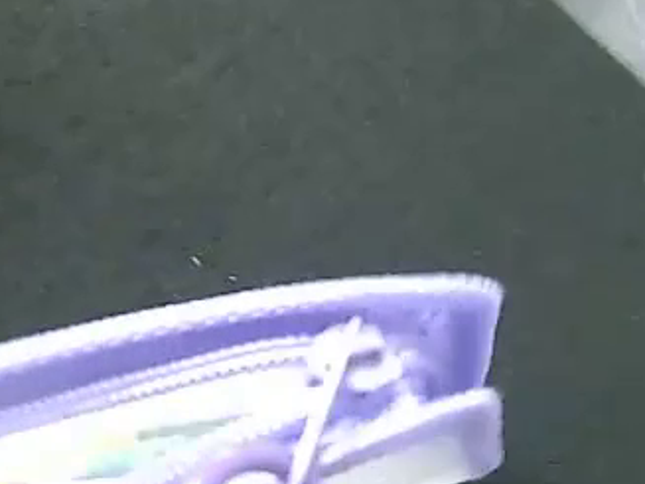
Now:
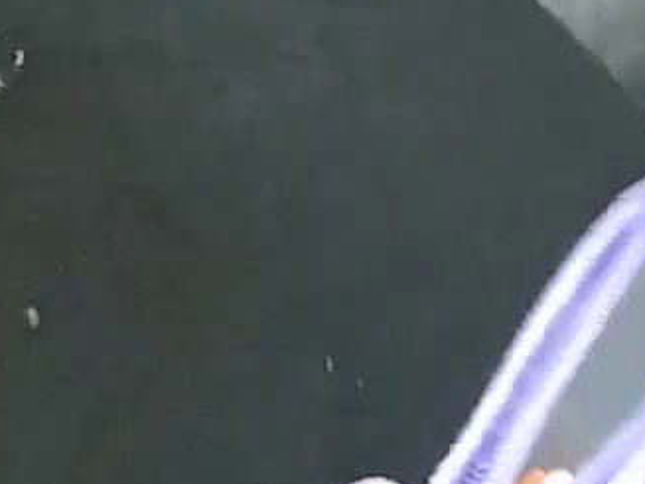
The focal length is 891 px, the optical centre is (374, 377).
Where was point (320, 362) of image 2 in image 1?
[185, 261]
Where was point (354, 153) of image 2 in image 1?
[197, 31]
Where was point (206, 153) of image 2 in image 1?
[30, 44]
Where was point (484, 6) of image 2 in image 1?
out of view
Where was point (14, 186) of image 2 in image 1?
out of view
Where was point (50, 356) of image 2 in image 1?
out of view
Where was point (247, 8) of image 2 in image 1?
out of view
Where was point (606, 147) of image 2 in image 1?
[473, 3]
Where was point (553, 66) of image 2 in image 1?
out of view
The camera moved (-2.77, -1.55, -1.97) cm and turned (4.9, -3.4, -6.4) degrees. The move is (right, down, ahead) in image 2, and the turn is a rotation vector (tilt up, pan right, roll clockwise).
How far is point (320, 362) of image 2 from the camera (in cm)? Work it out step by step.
Same point in image 1: (185, 261)
Lens distortion: small
Without the rotation = (185, 261) rotated by (-4.9, 3.4, 6.4) degrees = (250, 321)
Parallax in x = 250 - 320 = -70 px
Pixels from centre = 250 - 374 = -124 px
Depth = (focal length · move right - pixels from centre · move ahead) / parallax = (891 · (-2.77) - (-124) · (-1.97)) / (-70) = (-2468.07 - 244.28) / (-70) = -2712.35 / (-70) = 38.7 cm
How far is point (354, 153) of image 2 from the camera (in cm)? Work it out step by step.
Same point in image 1: (197, 31)
Lens distortion: small
Without the rotation = (197, 31) rotated by (-4.9, 3.4, 6.4) degrees = (290, 105)
Parallax in x = 290 - 354 = -64 px
Pixels from centre = 290 - 374 = -84 px
Depth = (focal length · move right - pixels from centre · move ahead) / parallax = (891 · (-2.77) - (-84) · (-1.97)) / (-64) = (-2468.07 - 165.48) / (-64) = -2633.55 / (-64) = 41.1 cm
